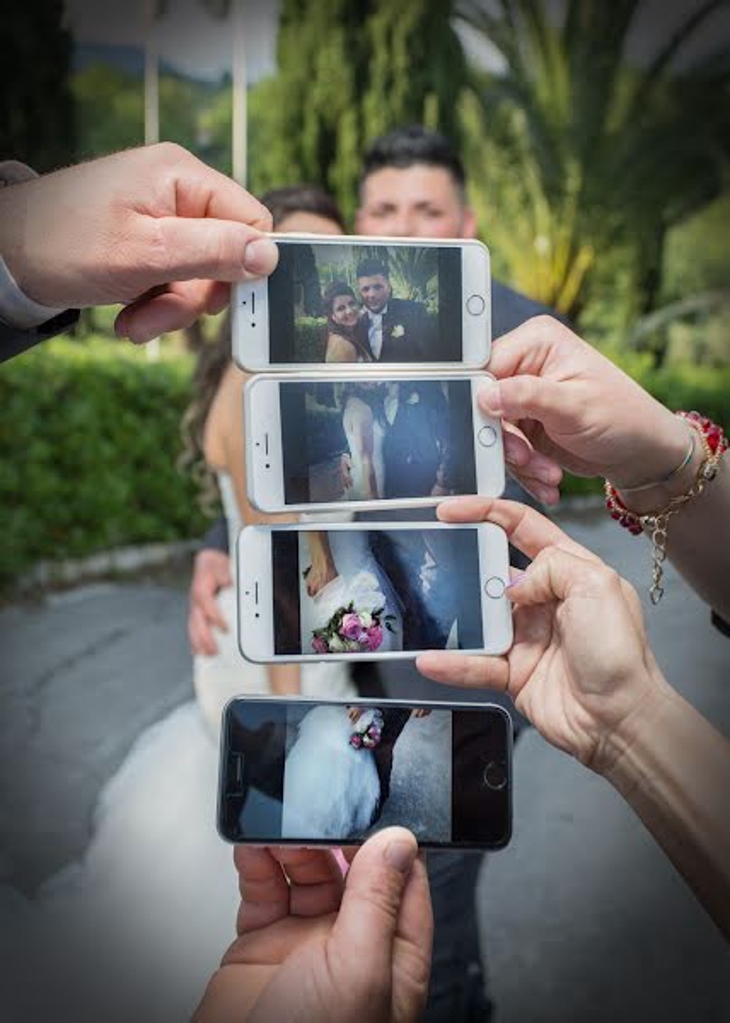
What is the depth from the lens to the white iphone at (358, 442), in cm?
91.2
